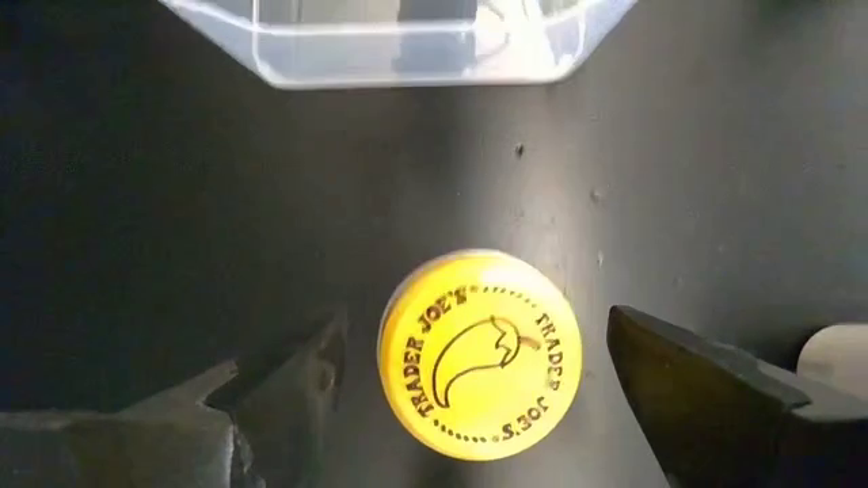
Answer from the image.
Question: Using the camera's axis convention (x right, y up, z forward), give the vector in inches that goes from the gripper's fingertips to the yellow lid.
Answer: 0.0, -0.1, -0.2

